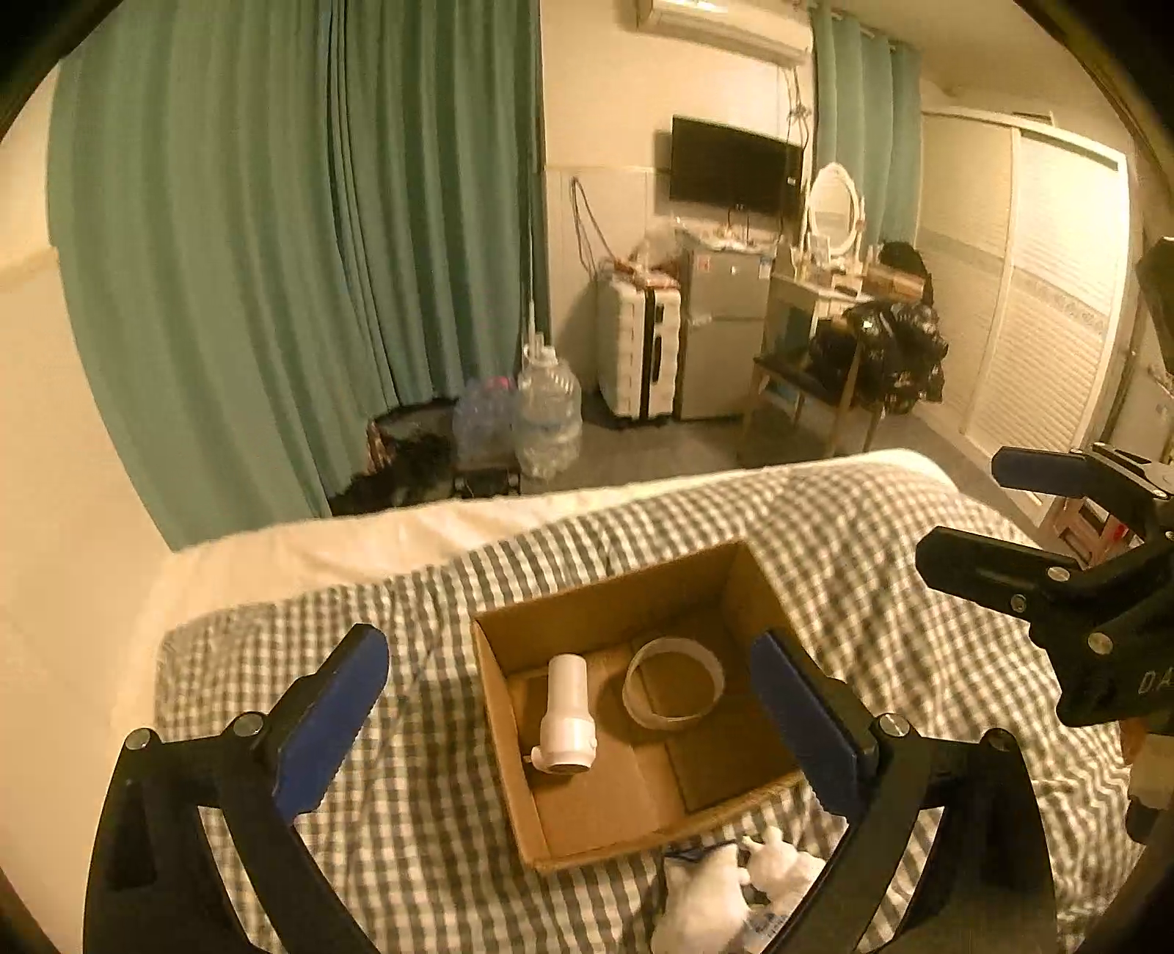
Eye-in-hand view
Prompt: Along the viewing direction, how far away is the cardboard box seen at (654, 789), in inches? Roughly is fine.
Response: Somewhere near 12 inches.

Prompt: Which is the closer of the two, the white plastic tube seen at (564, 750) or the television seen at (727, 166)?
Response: The white plastic tube is the nearer one.

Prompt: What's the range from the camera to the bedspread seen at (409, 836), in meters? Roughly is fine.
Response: It's roughly 0.26 meters from the lens.

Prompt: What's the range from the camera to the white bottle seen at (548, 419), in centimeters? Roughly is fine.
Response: It's roughly 151 centimeters from the lens.

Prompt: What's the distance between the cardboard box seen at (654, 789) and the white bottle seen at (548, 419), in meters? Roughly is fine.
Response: roughly 1.32 meters

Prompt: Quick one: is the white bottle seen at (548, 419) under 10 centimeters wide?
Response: nope

